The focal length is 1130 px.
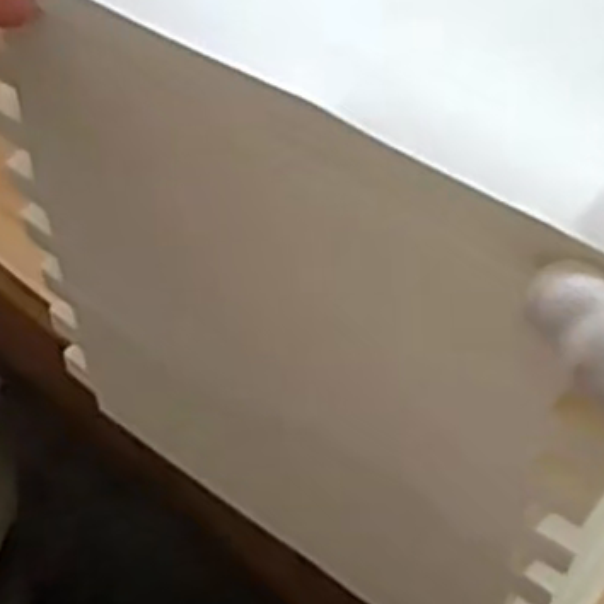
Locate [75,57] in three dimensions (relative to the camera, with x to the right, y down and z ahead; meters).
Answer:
(-0.079, -0.086, 0.399)

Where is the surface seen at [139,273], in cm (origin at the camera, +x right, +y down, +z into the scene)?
(-6.8, -1.2, 47.2)

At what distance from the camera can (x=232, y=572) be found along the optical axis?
50.58 inches

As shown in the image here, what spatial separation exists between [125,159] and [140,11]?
6.8 centimetres

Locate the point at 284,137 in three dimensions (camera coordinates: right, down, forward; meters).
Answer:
(-0.006, -0.050, 0.349)

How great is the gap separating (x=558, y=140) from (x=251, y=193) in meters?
0.104

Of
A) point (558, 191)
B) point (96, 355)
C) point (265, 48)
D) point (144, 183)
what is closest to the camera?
point (558, 191)

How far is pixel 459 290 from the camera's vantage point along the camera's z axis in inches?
13.33

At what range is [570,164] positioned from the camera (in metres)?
0.321

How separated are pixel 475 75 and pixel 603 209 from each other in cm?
6.6

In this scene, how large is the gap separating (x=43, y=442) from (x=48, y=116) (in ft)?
2.754

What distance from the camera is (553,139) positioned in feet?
1.081

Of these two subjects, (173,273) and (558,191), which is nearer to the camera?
(558,191)

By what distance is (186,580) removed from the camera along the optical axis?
1279mm

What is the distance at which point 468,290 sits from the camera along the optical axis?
33.5cm

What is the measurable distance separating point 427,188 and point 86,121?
15.6cm

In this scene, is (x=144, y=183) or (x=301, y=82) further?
(x=144, y=183)

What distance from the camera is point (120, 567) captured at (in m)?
1.257

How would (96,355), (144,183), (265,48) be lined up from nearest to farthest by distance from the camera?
(265,48)
(144,183)
(96,355)

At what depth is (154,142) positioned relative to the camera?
399mm

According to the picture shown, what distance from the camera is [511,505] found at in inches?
15.37

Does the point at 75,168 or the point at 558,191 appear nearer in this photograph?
the point at 558,191

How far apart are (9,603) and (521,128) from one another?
1.017 meters
